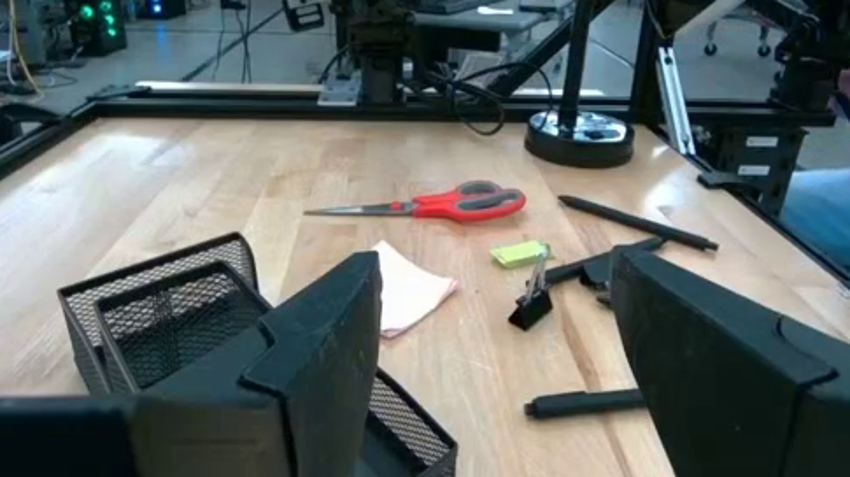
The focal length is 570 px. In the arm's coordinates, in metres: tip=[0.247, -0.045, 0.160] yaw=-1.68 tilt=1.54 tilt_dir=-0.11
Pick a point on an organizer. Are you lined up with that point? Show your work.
Organizer: pixel (174, 311)
Going straight down, the gripper lands: below the picture
Gap right in the picture ≈ -0.147 m
Gap up in the picture ≈ 0.156 m
Picture right, in the arm's axes = (cos(yaw), sin(yaw)) = (cos(-1.68), sin(-1.68)) = (-0.109, -0.994)
Picture up, in the arm's axes = (-sin(yaw), cos(yaw)) = (0.994, -0.109)
Move = gap right · picture right + gap up · picture up = -0.147 · (-0.109, -0.994) + 0.156 · (0.994, -0.109) = (0.171, 0.129) m
Goal = tip + move = (0.247, -0.045) + (0.171, 0.129) = (0.418, 0.084) m
Distance to move = √(0.171² + 0.129²) = 0.214 m
Lined up (within 0.02 m)? 0.214 ≥ 0.02, so no
